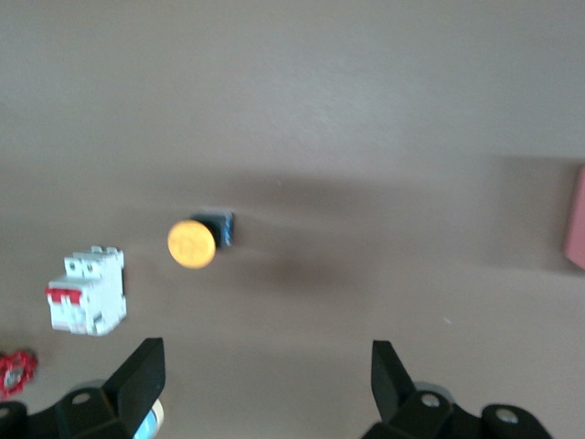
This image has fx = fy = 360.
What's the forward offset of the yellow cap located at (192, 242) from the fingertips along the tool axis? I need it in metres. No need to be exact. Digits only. 0.13
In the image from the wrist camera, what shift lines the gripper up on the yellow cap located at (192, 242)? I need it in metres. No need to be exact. 0.07 left and 0.03 up
